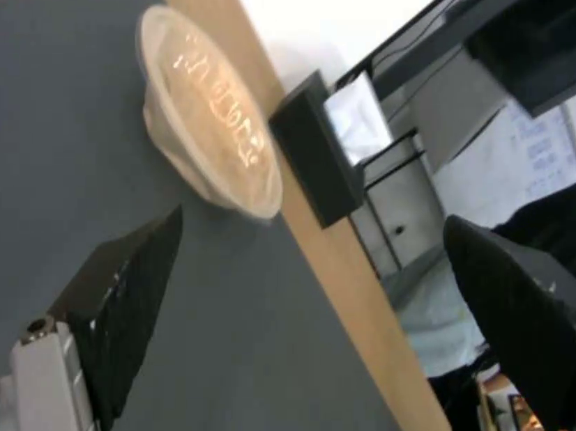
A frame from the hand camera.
Between the shallow beige pulp bowl at (210,115) and the point at (264,236), the one that comes first in depth is the shallow beige pulp bowl at (210,115).
The camera sees the point at (224,281) at a depth of 0.395m.
Seen from the camera, of the point at (164,100) and the point at (379,23) the further one is the point at (379,23).
The camera is separated from the point at (425,50) by 0.783m.
The 3D distance between the shallow beige pulp bowl at (210,115) and the point at (264,236) comes to 0.148m.
Weighing the point at (62,217) against the point at (293,142) for camera distance, the nearer is the point at (62,217).
Measured point to point, the point at (379,23) and the point at (62,217) are 0.618m apart.
